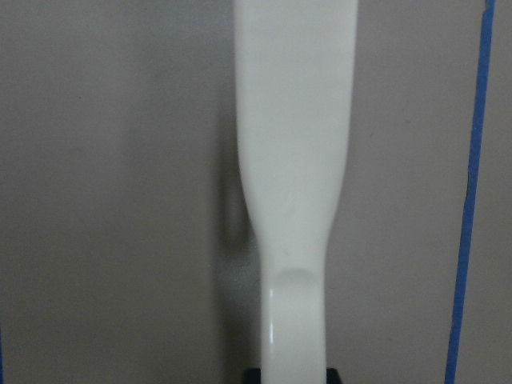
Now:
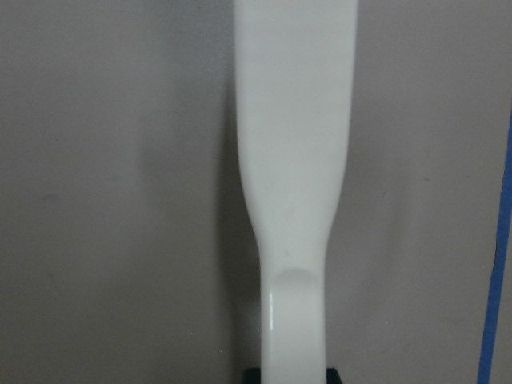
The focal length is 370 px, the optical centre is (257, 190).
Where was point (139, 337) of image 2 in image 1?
[163, 270]
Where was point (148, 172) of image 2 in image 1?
[164, 123]
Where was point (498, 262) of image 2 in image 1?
[471, 192]
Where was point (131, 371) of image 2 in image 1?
[158, 300]
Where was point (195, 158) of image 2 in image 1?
[206, 109]
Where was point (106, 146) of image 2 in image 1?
[126, 102]
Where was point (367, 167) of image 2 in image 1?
[357, 113]
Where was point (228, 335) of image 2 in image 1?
[241, 265]
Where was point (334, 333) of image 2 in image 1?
[332, 259]
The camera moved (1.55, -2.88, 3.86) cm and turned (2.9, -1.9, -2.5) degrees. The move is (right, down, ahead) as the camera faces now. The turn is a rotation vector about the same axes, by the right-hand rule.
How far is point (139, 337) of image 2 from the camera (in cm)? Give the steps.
Same point in image 1: (163, 270)
Lens distortion: small
Without the rotation = (163, 270) rotated by (-2.9, 1.9, 2.5) degrees = (171, 285)
Shift in y = 285 - 337 = -52 px
Pixels from centre = 285 - 190 = 95 px
Depth = (focal length * move down - pixels from centre * move ahead) / shift = (370 * (-2.88) - 95 * 3.86) / (-52) = (-1065.6 - 366.7) / (-52) = -1432.3 / (-52) = 27.5 cm
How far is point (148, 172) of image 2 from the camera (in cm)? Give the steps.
Same point in image 1: (164, 123)
Lens distortion: small
Without the rotation = (164, 123) rotated by (-2.9, 1.9, 2.5) degrees = (180, 139)
Shift in y = 139 - 172 = -33 px
Pixels from centre = 139 - 190 = -51 px
Depth = (focal length * move down - pixels from centre * move ahead) / shift = (370 * (-2.88) - (-51) * 3.86) / (-33) = (-1065.6 - (-196.86)) / (-33) = -868.74 / (-33) = 26.3 cm
